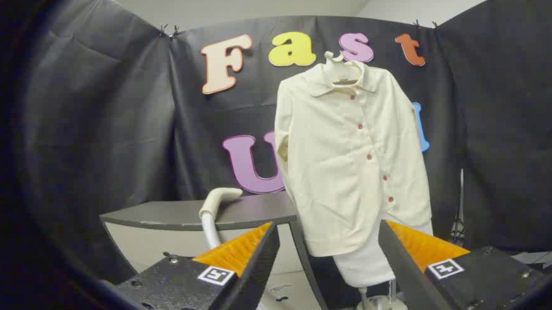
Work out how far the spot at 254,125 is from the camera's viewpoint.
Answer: Looks like 0.938 metres.
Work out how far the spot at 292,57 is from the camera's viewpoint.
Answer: Looks like 0.967 metres.
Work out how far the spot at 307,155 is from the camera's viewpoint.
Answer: Looks like 0.561 metres.
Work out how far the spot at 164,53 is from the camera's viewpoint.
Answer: Looks like 0.872 metres.
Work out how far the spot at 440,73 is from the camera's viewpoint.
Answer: Looks like 0.939 metres.
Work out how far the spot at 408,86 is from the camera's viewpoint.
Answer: Looks like 0.996 metres.
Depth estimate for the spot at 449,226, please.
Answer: Looks like 0.964 metres.
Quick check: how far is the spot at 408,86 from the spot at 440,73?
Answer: Around 0.308 metres.
